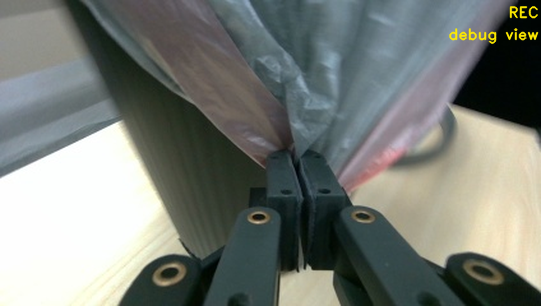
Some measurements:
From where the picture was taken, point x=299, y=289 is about 265 mm away.
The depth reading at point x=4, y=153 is 1310 mm.
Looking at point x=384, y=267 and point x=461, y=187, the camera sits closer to point x=384, y=267.
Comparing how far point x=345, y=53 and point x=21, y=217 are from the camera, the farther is point x=21, y=217.
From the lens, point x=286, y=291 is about 264 mm away.
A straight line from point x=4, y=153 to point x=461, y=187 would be 1790 mm long.
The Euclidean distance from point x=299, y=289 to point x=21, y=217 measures 324 mm.
